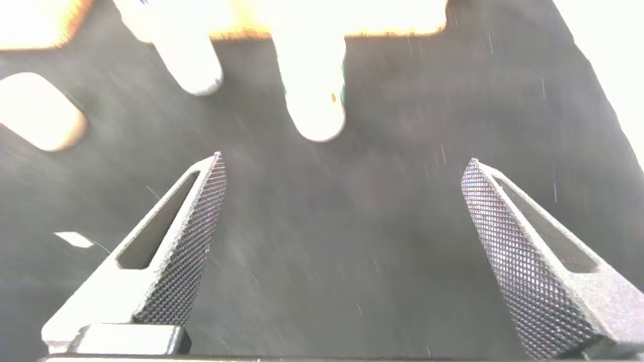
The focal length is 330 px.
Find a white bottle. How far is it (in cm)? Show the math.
Position in the image: (177, 23)
Endpoints: (157, 52), (209, 39)
Span in the image = sqrt((209 - 157)**2 + (52 - 39)**2) = 54 px
Physical span ~ 5.2 cm
Distance from the camera = focal length * physical span / span in the image = 330 * 5.2 / 54 = 31.8 cm
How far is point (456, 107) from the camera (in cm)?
32.5
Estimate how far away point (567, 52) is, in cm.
35.0
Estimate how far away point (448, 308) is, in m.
0.235
